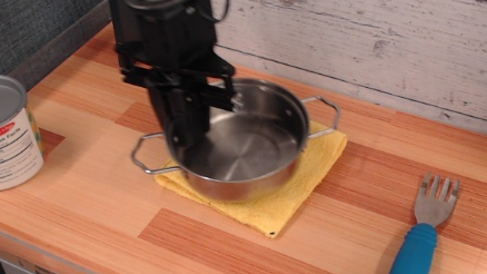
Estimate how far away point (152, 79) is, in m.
0.468
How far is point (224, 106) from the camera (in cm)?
44.9
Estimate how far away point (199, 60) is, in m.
0.449
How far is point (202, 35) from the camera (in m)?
0.459
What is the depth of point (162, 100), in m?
0.474
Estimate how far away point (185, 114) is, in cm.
46.3
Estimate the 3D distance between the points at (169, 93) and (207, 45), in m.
0.042
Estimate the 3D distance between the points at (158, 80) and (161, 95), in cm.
1.0
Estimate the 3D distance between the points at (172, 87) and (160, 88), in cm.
0.8
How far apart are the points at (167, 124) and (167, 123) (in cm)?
0.1
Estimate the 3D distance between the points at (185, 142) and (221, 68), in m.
0.071
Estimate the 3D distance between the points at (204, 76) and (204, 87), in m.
0.011
